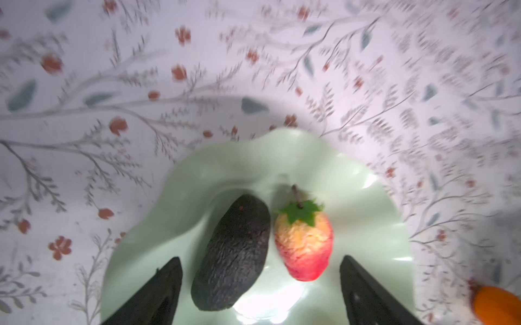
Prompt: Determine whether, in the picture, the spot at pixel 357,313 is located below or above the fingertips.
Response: Below

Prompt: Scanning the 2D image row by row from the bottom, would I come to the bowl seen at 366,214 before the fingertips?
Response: No

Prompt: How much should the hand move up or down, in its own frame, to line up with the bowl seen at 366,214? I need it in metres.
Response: 0.023 m down

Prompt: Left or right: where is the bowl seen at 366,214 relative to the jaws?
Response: Right

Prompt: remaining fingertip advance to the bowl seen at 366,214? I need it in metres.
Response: 0.062 m

